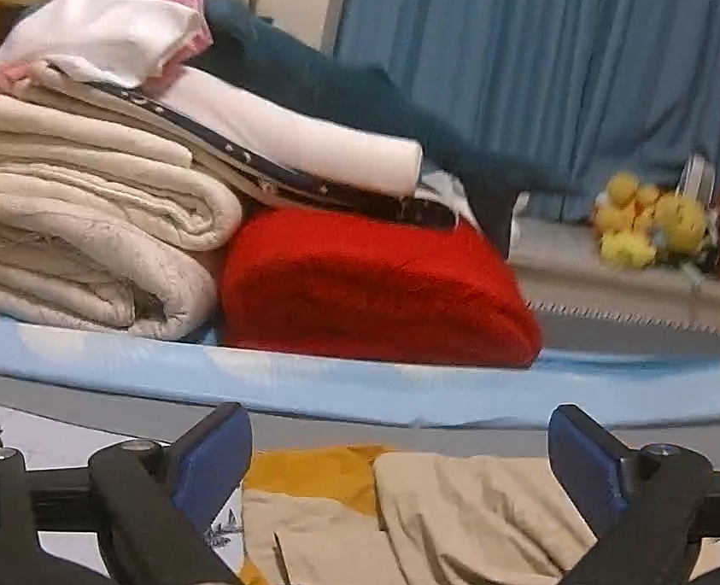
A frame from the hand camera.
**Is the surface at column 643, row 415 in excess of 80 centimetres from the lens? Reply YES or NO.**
YES.

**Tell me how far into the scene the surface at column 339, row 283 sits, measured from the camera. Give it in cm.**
107.5 centimetres.

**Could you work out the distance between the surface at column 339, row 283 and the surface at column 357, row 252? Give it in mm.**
60 millimetres.

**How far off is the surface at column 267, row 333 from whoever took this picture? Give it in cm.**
111.8 centimetres.

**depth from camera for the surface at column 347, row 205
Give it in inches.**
45.9 inches.

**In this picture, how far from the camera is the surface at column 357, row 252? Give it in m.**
1.070 metres.

